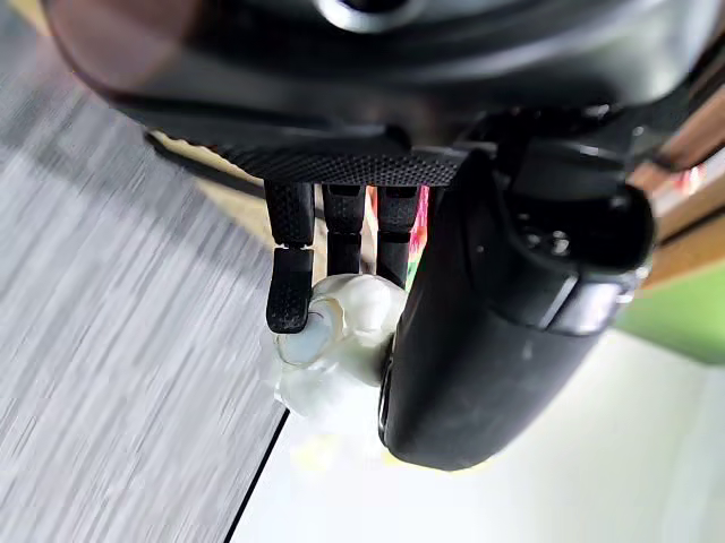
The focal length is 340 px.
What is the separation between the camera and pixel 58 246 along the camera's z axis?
71.6cm

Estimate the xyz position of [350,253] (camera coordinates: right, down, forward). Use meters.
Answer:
(-0.015, -0.016, 0.180)

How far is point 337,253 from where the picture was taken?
0.180m

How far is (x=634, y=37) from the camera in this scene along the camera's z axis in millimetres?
37

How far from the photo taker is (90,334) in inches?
33.29

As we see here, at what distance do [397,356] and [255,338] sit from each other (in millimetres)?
1664

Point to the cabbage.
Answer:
(340, 346)

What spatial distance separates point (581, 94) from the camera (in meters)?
0.045

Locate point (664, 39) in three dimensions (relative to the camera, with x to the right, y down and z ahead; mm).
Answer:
(32, -27, 38)

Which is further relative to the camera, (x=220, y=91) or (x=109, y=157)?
(x=109, y=157)

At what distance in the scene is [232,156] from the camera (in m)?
0.076

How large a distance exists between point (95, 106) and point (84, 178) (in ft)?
0.475

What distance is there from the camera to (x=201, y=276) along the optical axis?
1.128 m

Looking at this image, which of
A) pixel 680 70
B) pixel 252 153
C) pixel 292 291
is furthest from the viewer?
pixel 292 291

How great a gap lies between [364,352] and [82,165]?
86.9cm

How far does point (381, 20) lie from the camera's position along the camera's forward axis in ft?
0.132

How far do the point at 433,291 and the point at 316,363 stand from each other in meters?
0.086

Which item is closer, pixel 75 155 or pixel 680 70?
pixel 680 70
